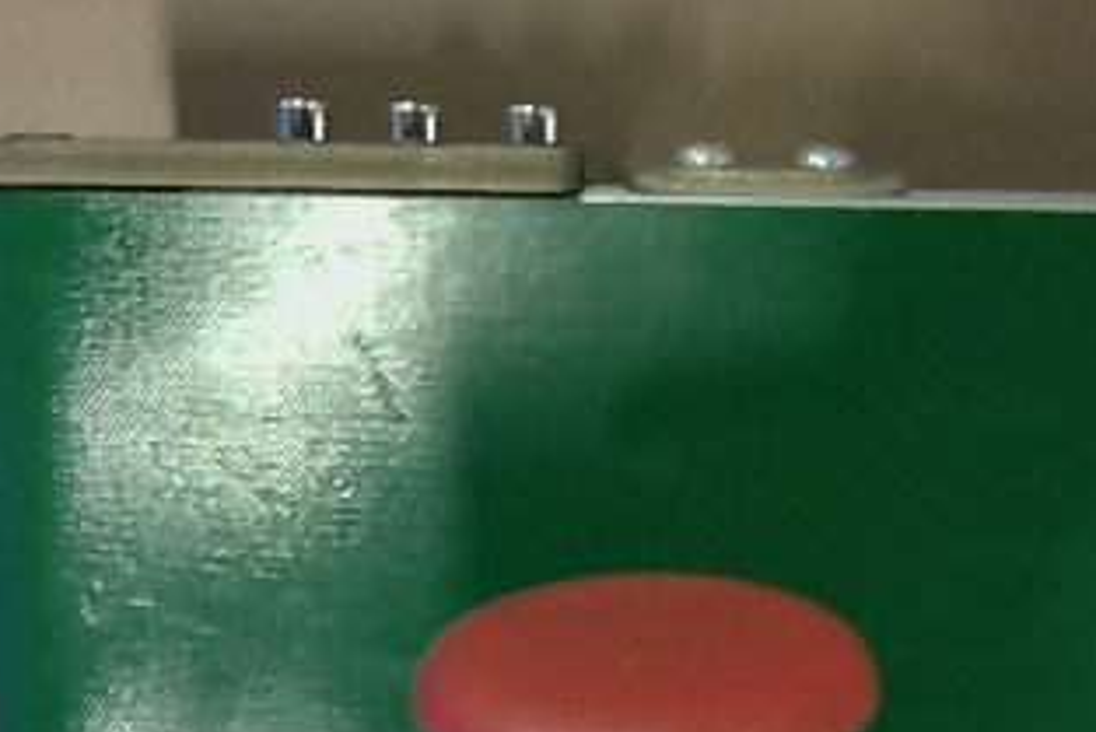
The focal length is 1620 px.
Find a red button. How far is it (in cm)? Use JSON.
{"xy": [607, 688], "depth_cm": 13.8}
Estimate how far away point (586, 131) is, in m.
0.26
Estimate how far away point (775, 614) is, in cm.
15.6
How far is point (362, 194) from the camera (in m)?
0.20
